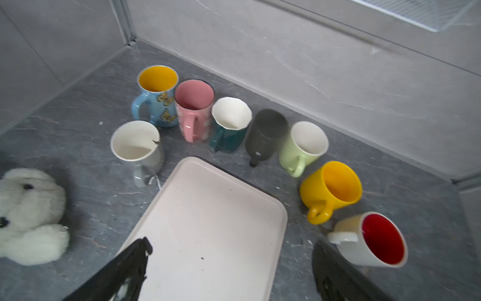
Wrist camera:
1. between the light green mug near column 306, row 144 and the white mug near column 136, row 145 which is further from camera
The light green mug.
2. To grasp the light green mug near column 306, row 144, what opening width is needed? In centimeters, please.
7.2 cm.
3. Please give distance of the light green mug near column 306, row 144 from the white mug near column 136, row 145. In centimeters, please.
37.5 cm.
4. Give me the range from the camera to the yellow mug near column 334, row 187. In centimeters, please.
37.5 cm.
